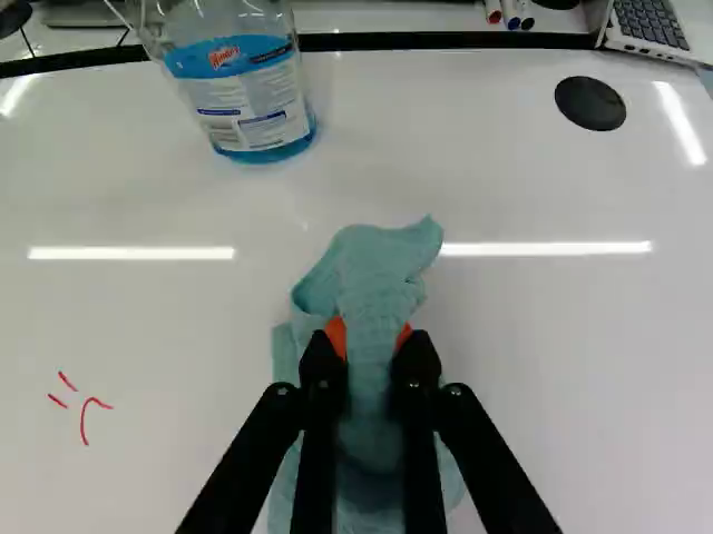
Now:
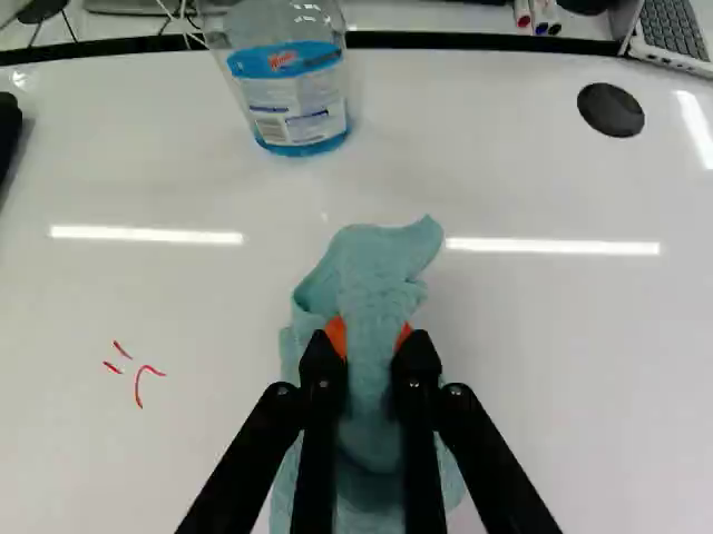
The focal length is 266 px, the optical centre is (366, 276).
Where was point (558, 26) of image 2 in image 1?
[531, 20]
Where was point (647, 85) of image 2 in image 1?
[627, 76]
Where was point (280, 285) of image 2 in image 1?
[239, 303]
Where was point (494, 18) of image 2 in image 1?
[463, 15]
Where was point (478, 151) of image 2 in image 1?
[452, 151]
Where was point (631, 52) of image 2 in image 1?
[607, 44]
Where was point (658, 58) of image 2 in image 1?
[636, 48]
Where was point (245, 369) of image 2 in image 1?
[200, 399]
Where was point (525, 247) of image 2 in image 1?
[506, 250]
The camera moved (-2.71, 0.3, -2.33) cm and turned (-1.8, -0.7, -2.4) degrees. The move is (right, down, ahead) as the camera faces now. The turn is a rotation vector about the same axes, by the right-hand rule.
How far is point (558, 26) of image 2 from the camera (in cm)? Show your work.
Match in image 1: (531, 20)
Lens distortion: too large to triangulate
Estimated depth ≈ 34.9 cm
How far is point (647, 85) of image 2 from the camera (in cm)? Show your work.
Match in image 1: (627, 76)
Lens distortion: too large to triangulate
Estimated depth ≈ 34.8 cm
